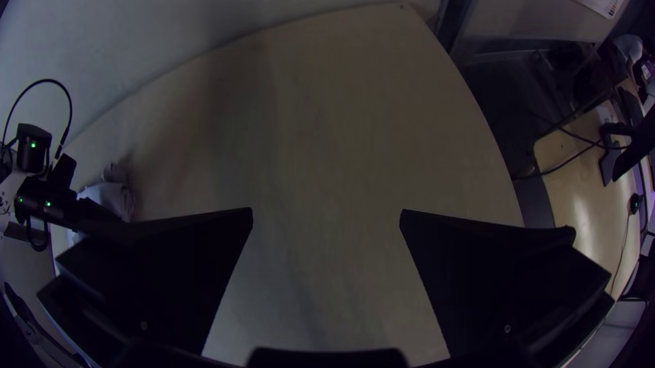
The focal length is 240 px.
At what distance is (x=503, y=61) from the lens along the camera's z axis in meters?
1.210

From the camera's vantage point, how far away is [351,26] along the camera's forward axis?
1.116ft

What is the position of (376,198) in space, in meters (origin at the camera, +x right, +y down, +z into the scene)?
(0.059, 0.018, 0.281)

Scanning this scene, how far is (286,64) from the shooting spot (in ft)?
1.095

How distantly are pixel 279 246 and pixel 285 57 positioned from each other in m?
0.287

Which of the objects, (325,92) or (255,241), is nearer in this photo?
(255,241)

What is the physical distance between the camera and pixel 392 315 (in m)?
0.250

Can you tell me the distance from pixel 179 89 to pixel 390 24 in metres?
0.405

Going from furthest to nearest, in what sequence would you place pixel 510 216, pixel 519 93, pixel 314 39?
1. pixel 519 93
2. pixel 314 39
3. pixel 510 216

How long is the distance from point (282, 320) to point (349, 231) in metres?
0.145

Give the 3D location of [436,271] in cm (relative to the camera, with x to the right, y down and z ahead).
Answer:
(4.1, 3.5, 7.9)

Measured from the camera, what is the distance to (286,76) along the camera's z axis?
0.329m

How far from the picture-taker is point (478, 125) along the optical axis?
0.934 feet

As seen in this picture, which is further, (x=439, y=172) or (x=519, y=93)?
(x=519, y=93)

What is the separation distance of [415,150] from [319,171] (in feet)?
0.415

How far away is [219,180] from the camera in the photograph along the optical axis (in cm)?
30.4

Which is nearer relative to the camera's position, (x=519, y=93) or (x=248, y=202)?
(x=248, y=202)

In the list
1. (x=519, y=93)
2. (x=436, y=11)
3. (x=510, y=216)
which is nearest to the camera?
(x=510, y=216)

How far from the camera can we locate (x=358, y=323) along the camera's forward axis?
25.2 centimetres

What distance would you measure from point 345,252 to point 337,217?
4.4 centimetres

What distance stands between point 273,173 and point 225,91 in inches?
6.68

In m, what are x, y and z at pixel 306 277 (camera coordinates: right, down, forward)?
(-0.025, 0.114, 0.269)

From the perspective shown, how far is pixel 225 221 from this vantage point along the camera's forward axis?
0.084 meters
